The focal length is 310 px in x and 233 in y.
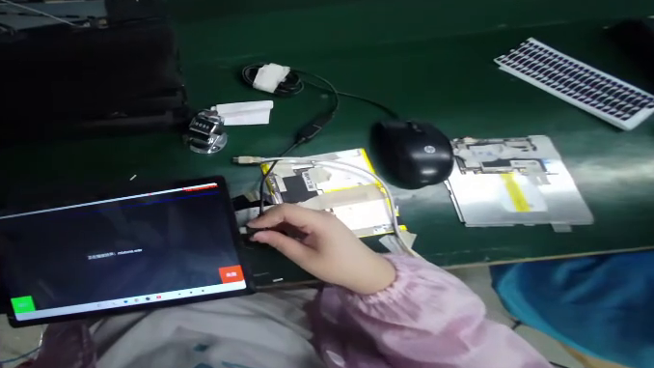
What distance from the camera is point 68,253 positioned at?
23.4cm

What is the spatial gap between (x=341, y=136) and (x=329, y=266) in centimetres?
21.2

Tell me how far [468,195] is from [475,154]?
0.218 feet

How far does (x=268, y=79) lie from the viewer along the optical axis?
40.0cm

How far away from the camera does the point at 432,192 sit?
17.04 inches

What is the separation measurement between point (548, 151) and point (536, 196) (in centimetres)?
7.8

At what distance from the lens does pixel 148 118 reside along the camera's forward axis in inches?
12.18

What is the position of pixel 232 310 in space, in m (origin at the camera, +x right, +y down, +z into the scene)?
(-0.108, 0.200, 0.373)

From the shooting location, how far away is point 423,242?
410 mm

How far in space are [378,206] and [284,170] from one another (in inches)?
4.49

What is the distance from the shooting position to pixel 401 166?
416 millimetres

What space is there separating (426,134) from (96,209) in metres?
0.37

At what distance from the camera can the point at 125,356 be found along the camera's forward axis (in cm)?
27.2

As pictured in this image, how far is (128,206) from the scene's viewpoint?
249 millimetres

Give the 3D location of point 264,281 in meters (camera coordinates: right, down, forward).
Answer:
(-0.063, 0.132, 0.333)

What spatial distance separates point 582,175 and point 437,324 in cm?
31.5

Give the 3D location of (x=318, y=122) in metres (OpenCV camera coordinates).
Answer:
(-0.011, -0.101, 0.411)

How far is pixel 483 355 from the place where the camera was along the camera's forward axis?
347 mm
